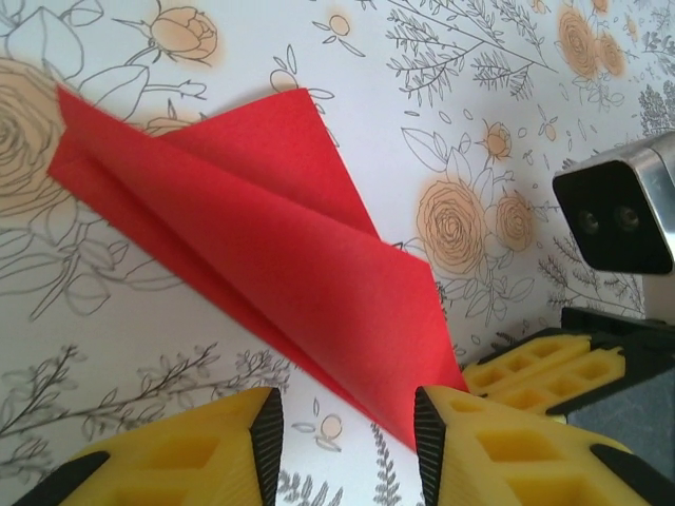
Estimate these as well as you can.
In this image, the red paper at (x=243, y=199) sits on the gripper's left.
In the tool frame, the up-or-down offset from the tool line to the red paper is 4 cm up.
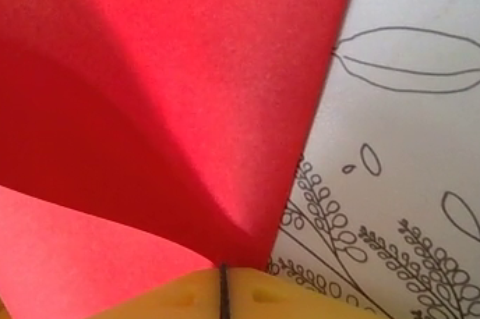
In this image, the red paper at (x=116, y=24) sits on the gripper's left.
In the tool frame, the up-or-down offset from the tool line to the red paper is 4 cm up.
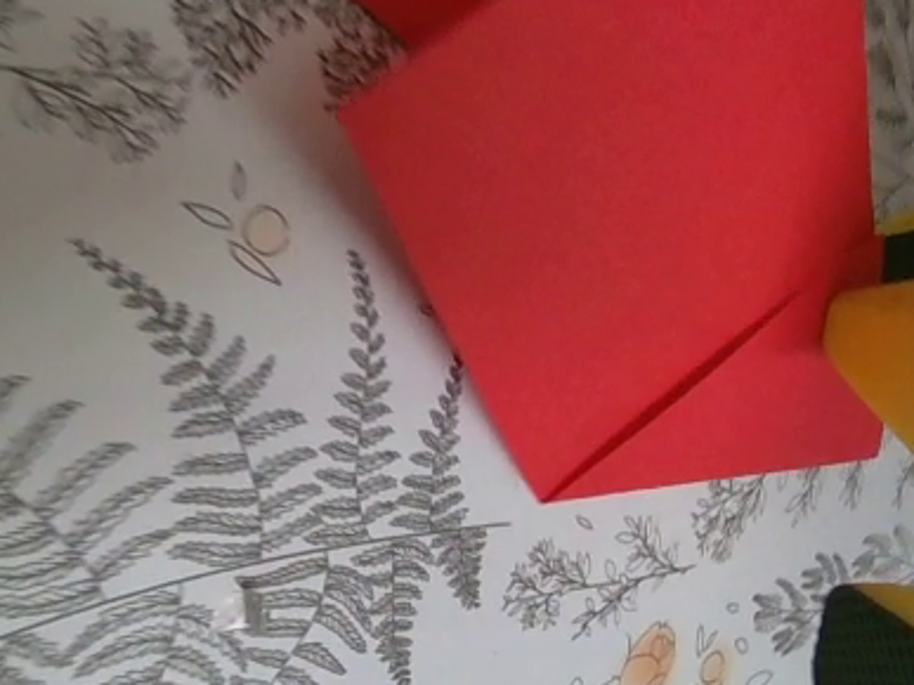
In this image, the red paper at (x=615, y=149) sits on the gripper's right.
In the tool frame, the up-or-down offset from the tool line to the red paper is 3 cm up.
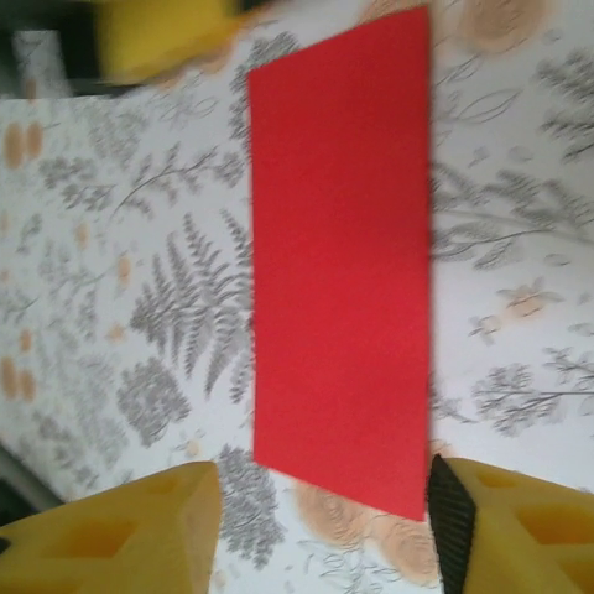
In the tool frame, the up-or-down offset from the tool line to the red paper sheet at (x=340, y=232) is 1 cm up.
